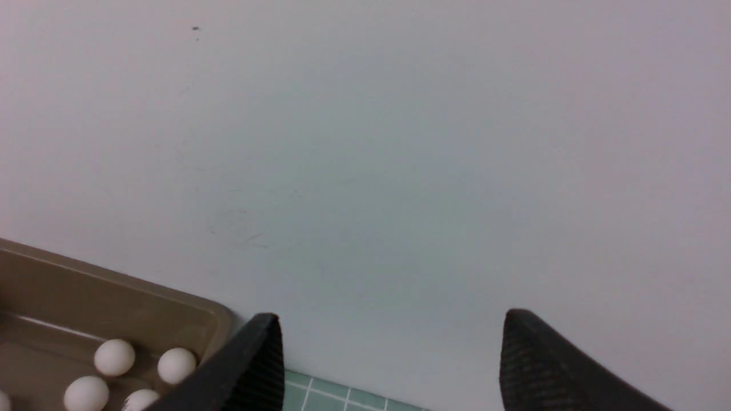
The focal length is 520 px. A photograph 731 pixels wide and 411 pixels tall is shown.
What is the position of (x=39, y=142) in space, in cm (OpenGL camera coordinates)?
(-28.3, 6.1, -43.7)

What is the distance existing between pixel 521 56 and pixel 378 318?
11.78 inches

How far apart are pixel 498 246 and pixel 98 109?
13.38 inches

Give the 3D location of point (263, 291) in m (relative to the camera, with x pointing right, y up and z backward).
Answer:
(-0.115, -0.078, -0.526)

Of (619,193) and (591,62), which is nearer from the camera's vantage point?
(591,62)

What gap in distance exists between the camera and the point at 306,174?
0.419m

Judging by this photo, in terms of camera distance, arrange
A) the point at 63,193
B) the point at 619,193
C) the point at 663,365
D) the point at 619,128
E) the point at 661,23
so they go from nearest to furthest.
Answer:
the point at 661,23
the point at 619,128
the point at 619,193
the point at 63,193
the point at 663,365

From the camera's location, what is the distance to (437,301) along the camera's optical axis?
1.630 feet

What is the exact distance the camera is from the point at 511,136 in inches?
14.55

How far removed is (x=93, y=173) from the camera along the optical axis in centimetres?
45.3

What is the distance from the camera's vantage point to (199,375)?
0.086m

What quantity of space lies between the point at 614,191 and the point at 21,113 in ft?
1.539

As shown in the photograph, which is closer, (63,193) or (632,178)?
(632,178)

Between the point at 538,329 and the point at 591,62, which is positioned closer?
the point at 538,329

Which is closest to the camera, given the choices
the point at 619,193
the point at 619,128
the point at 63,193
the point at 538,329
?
the point at 538,329

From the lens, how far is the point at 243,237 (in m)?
0.478

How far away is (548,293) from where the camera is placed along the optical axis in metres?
0.469

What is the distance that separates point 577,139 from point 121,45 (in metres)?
0.325

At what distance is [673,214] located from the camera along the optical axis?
0.394 metres

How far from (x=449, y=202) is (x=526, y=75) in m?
0.119

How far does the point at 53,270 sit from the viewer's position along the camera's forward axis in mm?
524

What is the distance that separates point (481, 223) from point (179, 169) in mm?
255

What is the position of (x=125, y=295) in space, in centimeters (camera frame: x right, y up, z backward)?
(-25.7, -8.2, -53.3)
